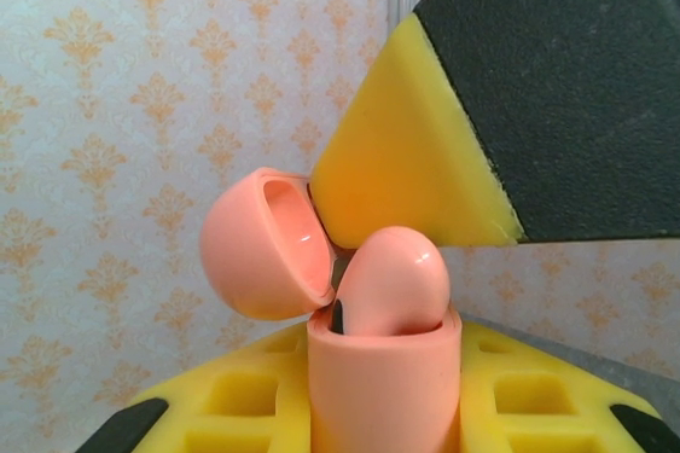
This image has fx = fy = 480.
What's the actual width across the salmon-pink charging case located at column 267, row 251 (inches)?
Answer: The width of the salmon-pink charging case located at column 267, row 251 is 0.8 inches.
camera to the salmon-pink charging case located at column 267, row 251 distance pls
Measure in inches.
Answer: The camera is separated from the salmon-pink charging case located at column 267, row 251 by 2.9 inches.
Let me know the depth of the salmon-pink earbud. Measure in inches.
Answer: The salmon-pink earbud lies at roughly 2.6 inches from the camera.
How distant is the salmon-pink earbud located at column 395, row 288 from the salmon-pink charging case located at column 267, row 251 (inches)?
Answer: In the real scene, the salmon-pink charging case located at column 267, row 251 and the salmon-pink earbud located at column 395, row 288 are separated by 0.8 inches, point to point.
